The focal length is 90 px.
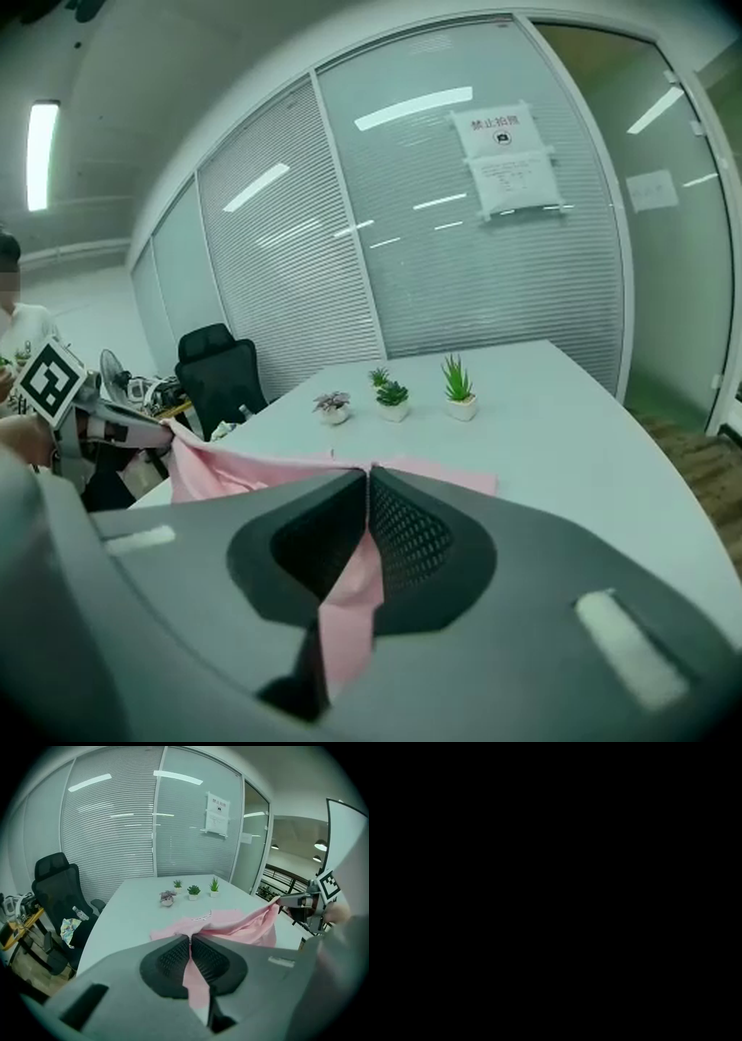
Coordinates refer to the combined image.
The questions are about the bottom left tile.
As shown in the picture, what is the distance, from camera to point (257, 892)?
1.993 meters

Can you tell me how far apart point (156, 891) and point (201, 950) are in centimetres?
56.2

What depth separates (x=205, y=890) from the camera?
657mm

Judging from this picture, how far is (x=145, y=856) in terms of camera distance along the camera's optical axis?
77.0 centimetres

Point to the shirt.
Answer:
(242,925)

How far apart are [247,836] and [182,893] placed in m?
1.737

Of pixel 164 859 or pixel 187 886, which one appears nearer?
pixel 187 886

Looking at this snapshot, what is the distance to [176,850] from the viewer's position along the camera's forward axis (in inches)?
33.54

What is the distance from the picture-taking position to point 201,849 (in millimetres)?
933

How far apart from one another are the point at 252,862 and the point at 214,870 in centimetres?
110.2

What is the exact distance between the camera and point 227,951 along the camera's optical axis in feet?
0.200

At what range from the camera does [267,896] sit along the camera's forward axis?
1.849 metres

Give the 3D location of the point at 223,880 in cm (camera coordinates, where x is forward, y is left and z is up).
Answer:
(87.5, -38.4, 12.1)

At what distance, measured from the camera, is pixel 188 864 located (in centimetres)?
96.4

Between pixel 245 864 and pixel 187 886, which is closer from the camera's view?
pixel 187 886

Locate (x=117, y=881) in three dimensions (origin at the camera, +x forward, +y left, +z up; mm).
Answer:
(764, 728, 108)

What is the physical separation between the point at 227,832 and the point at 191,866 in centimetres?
65.7

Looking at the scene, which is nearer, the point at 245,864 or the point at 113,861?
the point at 113,861
